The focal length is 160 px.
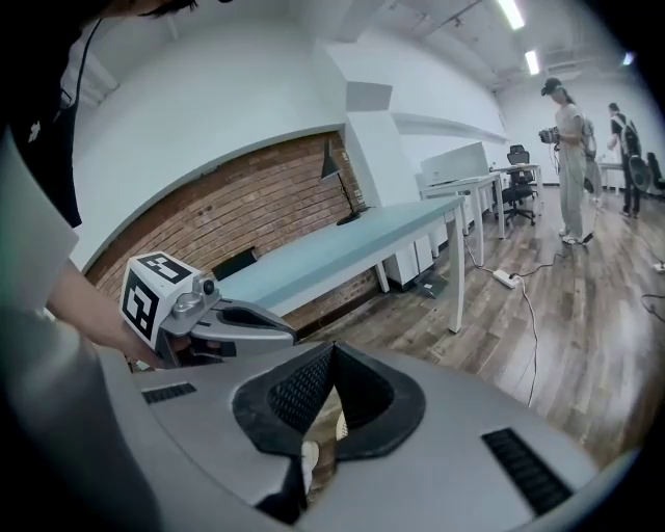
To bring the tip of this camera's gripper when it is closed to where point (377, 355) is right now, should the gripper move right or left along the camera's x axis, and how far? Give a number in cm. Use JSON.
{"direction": "right", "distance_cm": 3.2}

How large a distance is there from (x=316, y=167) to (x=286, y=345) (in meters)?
1.203

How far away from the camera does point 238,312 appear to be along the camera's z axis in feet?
0.568

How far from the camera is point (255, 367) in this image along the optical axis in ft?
0.197

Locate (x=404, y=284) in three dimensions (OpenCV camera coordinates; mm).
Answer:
(606, 171, 1271)

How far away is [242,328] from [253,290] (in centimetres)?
28.1

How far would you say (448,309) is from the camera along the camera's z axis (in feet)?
3.076

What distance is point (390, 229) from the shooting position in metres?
0.412

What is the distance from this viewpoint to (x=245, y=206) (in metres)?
0.928

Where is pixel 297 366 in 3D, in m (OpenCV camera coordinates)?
(-0.019, 0.053, 0.071)

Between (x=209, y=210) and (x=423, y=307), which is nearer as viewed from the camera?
(x=209, y=210)

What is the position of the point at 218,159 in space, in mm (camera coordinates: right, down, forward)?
(-705, -639, 710)

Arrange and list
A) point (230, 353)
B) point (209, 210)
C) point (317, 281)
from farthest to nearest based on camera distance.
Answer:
point (209, 210) > point (317, 281) > point (230, 353)

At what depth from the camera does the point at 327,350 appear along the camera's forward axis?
99mm

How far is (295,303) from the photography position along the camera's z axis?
1.190ft

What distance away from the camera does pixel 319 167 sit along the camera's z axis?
3.434 ft

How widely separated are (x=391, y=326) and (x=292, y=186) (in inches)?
48.03

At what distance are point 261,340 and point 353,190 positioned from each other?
1257 mm

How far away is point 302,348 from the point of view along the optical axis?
9.7 cm

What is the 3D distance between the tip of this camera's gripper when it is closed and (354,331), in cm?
112.9

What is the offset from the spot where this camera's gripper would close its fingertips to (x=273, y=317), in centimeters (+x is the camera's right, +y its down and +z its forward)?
(-6.7, 1.2, 7.1)

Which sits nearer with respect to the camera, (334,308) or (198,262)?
(198,262)

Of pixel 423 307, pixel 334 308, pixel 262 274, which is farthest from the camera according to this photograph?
pixel 334 308

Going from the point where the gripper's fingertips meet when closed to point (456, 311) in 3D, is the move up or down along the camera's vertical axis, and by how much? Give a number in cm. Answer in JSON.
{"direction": "down", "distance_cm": 20.1}

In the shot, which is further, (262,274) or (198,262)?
(198,262)

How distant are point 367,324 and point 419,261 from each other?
0.708 meters

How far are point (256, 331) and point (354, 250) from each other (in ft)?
0.913
